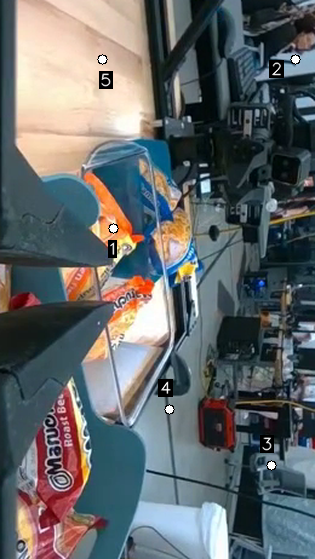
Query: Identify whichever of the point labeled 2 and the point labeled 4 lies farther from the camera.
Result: point labeled 2
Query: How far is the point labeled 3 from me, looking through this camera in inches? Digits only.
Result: 189.6
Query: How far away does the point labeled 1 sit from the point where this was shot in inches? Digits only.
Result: 15.5
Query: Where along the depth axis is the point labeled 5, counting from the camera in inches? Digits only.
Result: 20.1
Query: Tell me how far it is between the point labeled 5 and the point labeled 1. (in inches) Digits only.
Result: 10.8
